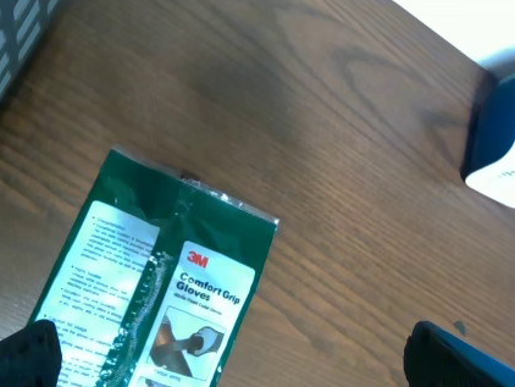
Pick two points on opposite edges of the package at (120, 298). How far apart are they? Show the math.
Physical size ≈ 13.5 cm
Opposite edges: (51, 271), (232, 344)
Apparent size = √((232 − 51)² + (344 − 271)²) = 195 px
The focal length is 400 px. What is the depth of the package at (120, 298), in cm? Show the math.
Distance from the camera = focal length × physical size ÷ apparent size = 400 × 13.5 ÷ 195 = 27.7 cm
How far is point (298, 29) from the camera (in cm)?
36.3
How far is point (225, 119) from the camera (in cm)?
32.3
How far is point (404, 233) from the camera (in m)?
0.36
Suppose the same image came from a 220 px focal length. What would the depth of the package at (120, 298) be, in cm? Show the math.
Distance from the camera = focal length × physical size ÷ apparent size = 220 × 13.5 ÷ 195 = 15.2 cm
